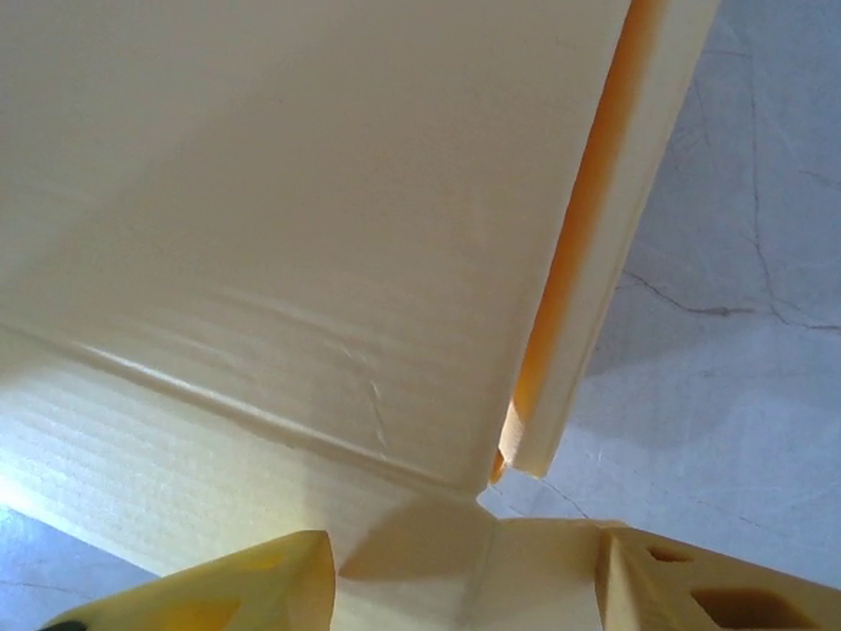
**how much to move the arm left or right and up or down so it lines up with the mustard-yellow cardboard paper box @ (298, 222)
Measure in centimetres. Number only. Count left and up as positive.**
[+2.6, +5.1]

**0.9 cm forward along the gripper axis — would that still leave it short of the mustard-yellow cardboard paper box? Return a boolean.**
true

